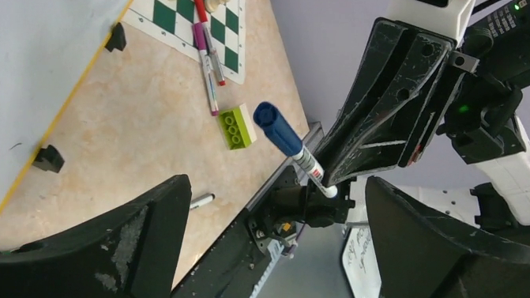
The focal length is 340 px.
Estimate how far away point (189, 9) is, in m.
0.51
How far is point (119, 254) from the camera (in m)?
0.08
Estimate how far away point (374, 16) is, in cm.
72.5
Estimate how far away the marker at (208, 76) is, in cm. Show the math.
Physical span ≈ 13.8 cm
Endpoints: (196, 24), (217, 115)
Apparent span = sqrt((217 - 196)^2 + (115 - 24)^2) = 93 px
Depth = focal length * physical span / apparent span = 340 * 13.8 / 93 = 50.5 cm
